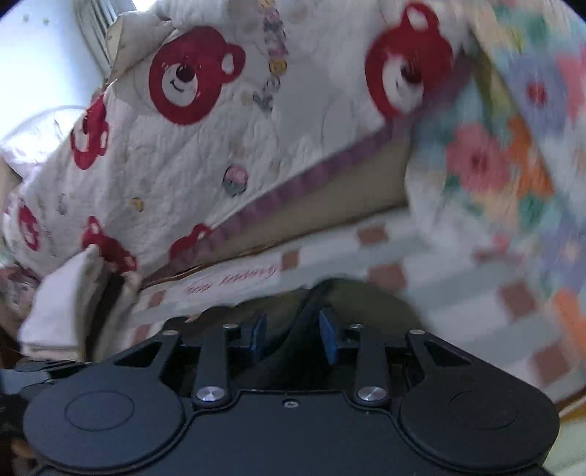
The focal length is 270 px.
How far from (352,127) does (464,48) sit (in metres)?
0.31

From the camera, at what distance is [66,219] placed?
669mm

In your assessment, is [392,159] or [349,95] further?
[392,159]

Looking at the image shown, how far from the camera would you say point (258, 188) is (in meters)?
0.61

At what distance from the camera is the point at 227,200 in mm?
633

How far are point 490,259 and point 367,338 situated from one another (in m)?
0.46

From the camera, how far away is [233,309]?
560 millimetres

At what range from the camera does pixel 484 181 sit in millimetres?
482

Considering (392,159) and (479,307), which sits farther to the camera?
(392,159)

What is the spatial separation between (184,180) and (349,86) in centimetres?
41.9

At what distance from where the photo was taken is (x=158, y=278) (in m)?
0.79

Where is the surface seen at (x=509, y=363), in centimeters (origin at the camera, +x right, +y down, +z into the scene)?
(30.4, 15.5, 27.3)

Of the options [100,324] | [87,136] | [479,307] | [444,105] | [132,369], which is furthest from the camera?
[100,324]

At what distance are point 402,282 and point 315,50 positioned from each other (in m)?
0.46

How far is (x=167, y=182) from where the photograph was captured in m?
0.60

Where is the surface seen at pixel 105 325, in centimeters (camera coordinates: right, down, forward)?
(-53.8, 21.0, 64.5)

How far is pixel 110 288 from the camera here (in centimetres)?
69.7

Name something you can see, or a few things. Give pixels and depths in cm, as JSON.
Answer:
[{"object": "floral quilt", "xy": [494, 154], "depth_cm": 43.7}]
